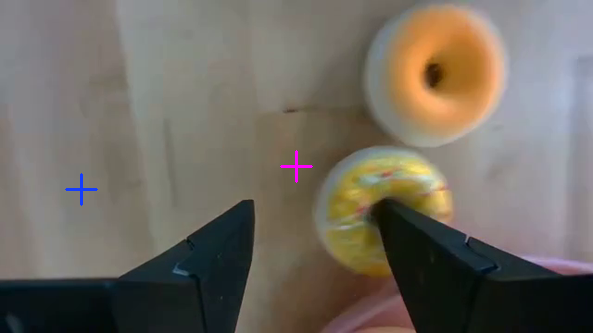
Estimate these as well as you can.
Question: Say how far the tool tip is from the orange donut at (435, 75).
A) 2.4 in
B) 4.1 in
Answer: A)

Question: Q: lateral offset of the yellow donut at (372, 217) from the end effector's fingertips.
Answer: Right by 0.6 in

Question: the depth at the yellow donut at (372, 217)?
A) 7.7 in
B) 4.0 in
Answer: B)

